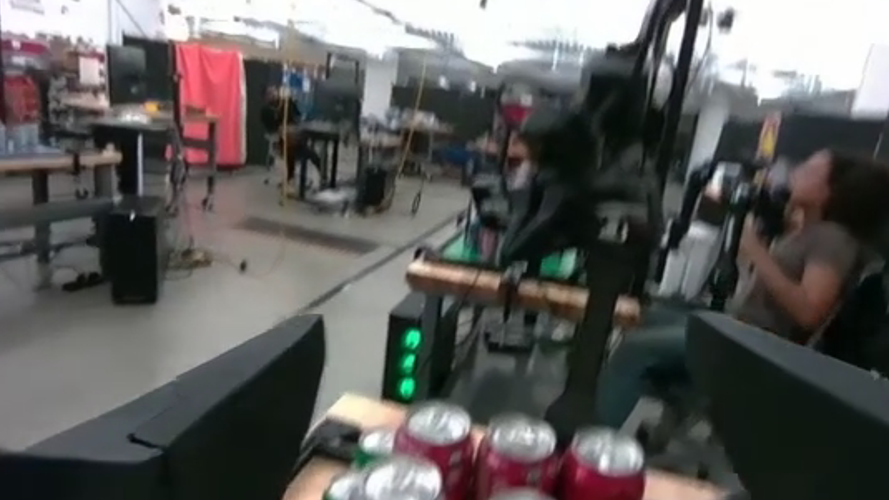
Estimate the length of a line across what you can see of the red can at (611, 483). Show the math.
Real size ≈ 6.5 cm
Endpoints: (559, 483), (645, 483)
Size in the image = 645 - 559 = 86 px
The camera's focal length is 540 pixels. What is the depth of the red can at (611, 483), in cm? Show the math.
Depth = focal length × real size / size in the image = 540 × 6.5 / 86 = 40.8 cm
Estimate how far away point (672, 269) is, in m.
2.163
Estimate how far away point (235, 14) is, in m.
5.267
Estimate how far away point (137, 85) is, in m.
3.690
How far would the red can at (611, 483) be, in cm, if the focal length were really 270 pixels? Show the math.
Depth = focal length × real size / size in the image = 270 × 6.5 / 86 = 20.4 cm
